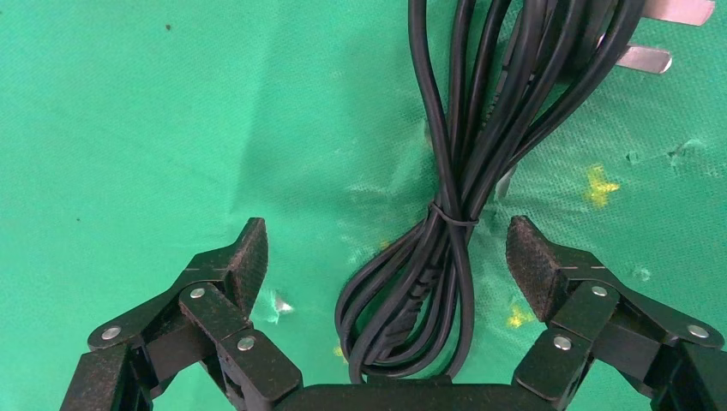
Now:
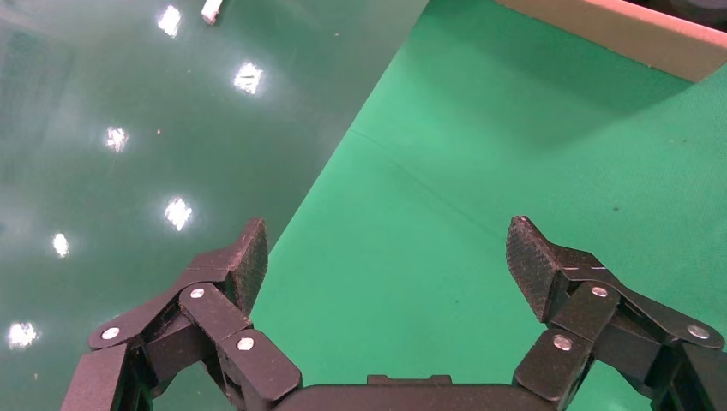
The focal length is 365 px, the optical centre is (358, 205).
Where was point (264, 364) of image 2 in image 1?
on the gripper
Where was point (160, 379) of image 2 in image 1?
on the gripper
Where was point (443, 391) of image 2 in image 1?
on the gripper
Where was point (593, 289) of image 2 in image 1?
on the gripper
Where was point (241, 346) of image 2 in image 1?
on the gripper
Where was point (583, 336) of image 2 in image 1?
on the gripper
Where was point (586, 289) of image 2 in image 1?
on the gripper
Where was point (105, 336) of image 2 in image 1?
on the gripper
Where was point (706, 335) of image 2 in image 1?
on the gripper
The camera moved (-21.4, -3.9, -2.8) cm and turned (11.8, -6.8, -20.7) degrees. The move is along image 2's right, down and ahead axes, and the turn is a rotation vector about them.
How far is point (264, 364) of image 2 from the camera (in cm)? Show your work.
Match in image 1: it moves with the camera, so can't triangulate
Depth by eye ≈ 7.9 cm
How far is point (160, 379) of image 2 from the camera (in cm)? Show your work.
Match in image 1: it moves with the camera, so can't triangulate
Depth by eye ≈ 9.9 cm
